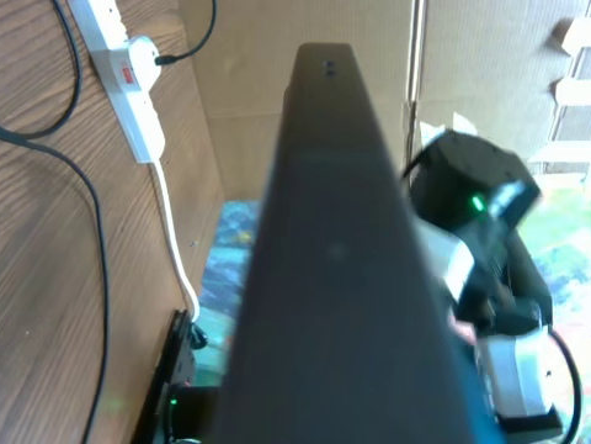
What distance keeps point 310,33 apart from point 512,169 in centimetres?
61.5

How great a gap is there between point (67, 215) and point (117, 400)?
0.704 feet

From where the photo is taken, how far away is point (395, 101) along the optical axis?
2.739ft

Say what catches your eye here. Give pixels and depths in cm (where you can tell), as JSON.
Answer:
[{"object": "phone", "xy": [340, 247]}, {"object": "white socket", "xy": [124, 62], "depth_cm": 42.6}, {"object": "white cord", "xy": [171, 236]}]

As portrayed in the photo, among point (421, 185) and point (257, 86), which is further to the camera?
point (257, 86)

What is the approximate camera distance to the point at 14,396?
11.73 inches

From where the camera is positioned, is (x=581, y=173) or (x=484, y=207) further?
(x=581, y=173)

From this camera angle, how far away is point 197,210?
0.757 metres

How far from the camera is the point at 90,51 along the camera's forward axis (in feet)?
1.391

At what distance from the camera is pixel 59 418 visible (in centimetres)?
34.4

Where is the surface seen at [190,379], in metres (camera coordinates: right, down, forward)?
(-0.157, 0.234, 0.593)

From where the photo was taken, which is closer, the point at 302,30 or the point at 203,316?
the point at 302,30

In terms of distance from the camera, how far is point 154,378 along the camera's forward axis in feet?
1.722

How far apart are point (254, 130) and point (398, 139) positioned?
0.318 meters

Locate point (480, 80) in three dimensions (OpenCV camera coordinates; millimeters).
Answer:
(373, -284, 804)

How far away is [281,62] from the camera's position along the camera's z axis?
2.602ft

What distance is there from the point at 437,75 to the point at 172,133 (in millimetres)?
528

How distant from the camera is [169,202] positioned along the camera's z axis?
0.623 m
